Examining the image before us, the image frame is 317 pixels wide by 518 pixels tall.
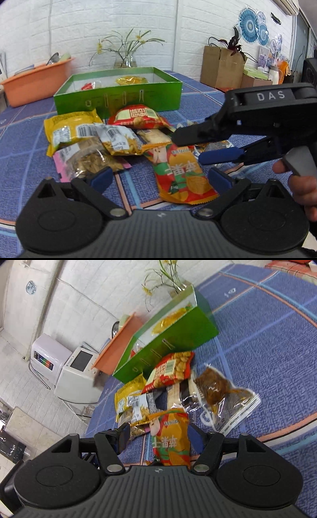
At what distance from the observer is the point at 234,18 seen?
0.758m

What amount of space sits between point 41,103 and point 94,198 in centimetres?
50.3

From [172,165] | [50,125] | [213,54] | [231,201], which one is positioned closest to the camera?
[231,201]

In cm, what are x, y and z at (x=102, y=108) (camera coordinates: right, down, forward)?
(-11.4, -4.1, 29.1)

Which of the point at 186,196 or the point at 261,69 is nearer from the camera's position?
the point at 186,196

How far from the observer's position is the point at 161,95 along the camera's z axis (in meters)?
0.320

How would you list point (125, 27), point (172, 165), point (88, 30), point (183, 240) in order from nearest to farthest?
point (183, 240)
point (172, 165)
point (88, 30)
point (125, 27)

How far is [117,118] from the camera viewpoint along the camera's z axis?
24.4cm

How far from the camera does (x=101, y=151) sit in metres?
0.180

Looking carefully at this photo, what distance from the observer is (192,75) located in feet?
2.943

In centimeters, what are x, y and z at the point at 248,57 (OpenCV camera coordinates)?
(74.1, -60.3, 98.5)

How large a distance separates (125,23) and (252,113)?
75.8 centimetres

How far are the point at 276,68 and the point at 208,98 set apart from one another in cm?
138.3

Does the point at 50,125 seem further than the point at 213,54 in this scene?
No

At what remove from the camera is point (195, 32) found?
2.454ft

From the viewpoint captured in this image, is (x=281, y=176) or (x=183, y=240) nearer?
(x=183, y=240)

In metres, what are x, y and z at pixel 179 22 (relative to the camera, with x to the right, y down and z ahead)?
(0.112, -0.592, 0.682)

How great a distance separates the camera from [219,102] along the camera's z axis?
0.424 meters

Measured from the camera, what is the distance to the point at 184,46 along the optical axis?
77.4 centimetres

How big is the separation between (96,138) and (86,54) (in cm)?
61.4

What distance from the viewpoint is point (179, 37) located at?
0.733 meters

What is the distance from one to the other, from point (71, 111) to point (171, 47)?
68.6 centimetres

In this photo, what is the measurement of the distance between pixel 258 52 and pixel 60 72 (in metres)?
1.453
